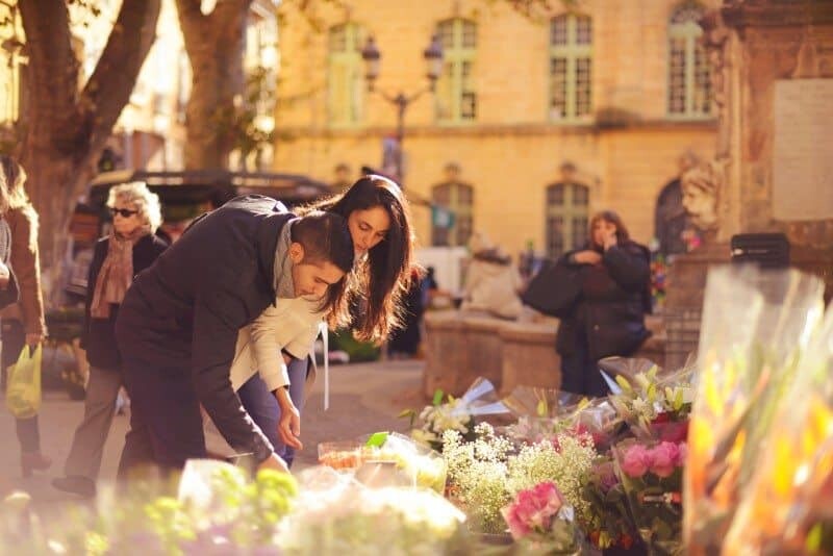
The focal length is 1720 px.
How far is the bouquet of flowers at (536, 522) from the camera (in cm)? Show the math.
Edges: (502, 517), (575, 517)
Real span ≈ 23.3 cm
Apparent span = 575 - 502 = 73 px
Depth = focal length · real span / apparent span = 1720 · 23.3 / 73 = 549.0 cm
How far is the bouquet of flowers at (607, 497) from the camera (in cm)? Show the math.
Edges: (600, 456), (626, 550)
Real span ≈ 34.5 cm
Apparent span = √((626 - 600)² + (550 - 456)²) = 98 px
Depth = focal length · real span / apparent span = 1720 · 34.5 / 98 = 605.5 cm
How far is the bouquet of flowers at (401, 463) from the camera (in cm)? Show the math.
Edges: (362, 456), (447, 467)
Real span ≈ 29.8 cm
Apparent span = √((447 - 362)² + (467 - 456)²) = 86 px
Depth = focal length · real span / apparent span = 1720 · 29.8 / 86 = 596.0 cm
